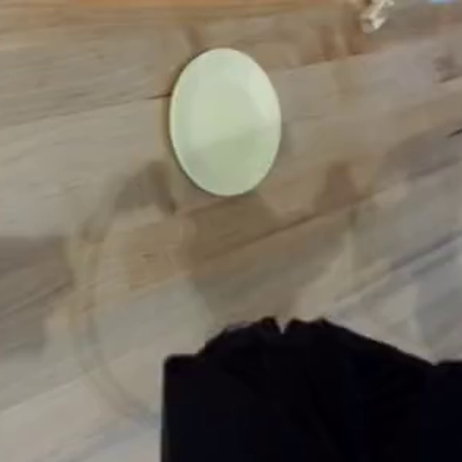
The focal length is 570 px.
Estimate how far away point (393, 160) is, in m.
0.59
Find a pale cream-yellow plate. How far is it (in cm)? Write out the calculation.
Pixel: (226, 108)
Edge pixels: (226, 49), (226, 194)
Size in the image = 194 − 49 = 145 px
True size ≈ 11.4 cm
Distance = focal length × true size / size in the image = 570 × 11.4 / 145 = 44.8 cm
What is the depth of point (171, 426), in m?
0.14
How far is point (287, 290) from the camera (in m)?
0.53
